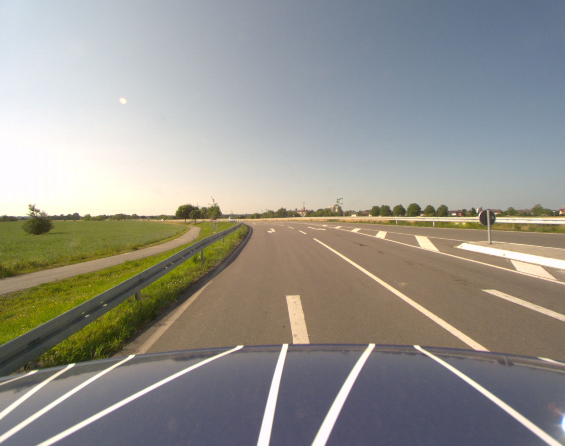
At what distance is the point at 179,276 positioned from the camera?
6.97 metres

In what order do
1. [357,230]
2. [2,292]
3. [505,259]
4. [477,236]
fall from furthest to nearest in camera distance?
1. [357,230]
2. [477,236]
3. [2,292]
4. [505,259]

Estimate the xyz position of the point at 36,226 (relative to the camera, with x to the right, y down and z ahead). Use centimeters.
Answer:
(-5101, 70, 5398)

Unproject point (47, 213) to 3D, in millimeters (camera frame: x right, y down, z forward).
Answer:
(-51368, -2176, 56990)

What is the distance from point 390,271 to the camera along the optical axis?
6.85 metres

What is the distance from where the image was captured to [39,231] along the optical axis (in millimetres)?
54443

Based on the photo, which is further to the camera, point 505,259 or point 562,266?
point 505,259

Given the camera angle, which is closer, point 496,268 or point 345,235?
point 496,268

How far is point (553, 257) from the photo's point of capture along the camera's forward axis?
7021 millimetres

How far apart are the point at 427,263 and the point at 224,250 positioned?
7.57m

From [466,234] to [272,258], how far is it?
12.0m

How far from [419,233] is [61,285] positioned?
1763cm

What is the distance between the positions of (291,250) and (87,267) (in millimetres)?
11428

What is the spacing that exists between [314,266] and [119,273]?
31.5ft

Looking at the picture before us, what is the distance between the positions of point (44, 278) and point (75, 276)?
1.23 metres

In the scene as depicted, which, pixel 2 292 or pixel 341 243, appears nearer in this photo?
pixel 2 292

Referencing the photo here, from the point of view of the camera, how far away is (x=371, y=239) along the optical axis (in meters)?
13.8

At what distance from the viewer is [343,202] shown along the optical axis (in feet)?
150

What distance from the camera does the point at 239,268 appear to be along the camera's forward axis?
8048 mm

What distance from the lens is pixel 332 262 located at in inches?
329

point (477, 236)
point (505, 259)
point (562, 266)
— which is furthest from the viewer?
point (477, 236)

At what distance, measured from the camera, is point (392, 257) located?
28.7 ft

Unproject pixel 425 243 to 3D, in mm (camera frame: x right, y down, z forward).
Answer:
(6635, 916, 11705)
